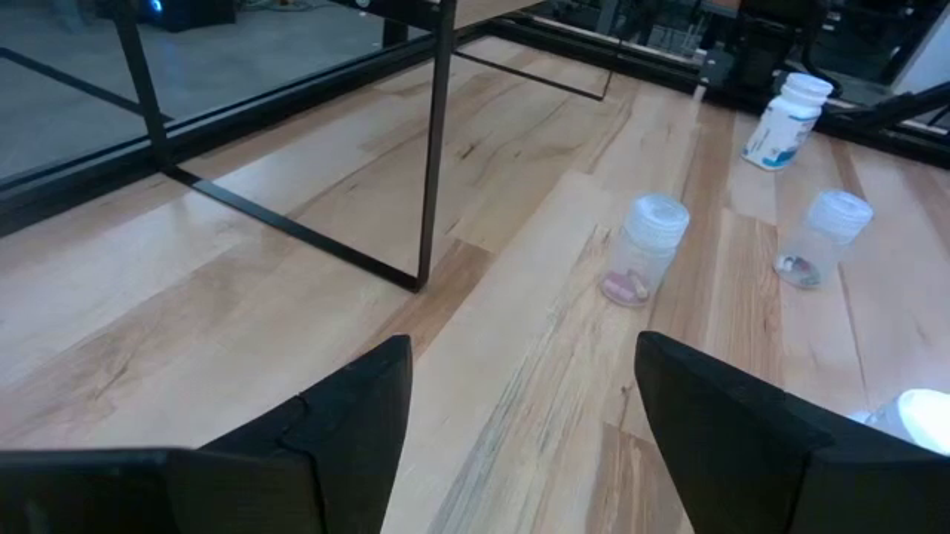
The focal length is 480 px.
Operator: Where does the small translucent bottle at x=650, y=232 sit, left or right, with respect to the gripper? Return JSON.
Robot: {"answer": "right"}
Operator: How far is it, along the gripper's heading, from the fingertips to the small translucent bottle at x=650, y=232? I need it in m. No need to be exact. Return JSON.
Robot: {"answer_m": 0.16}
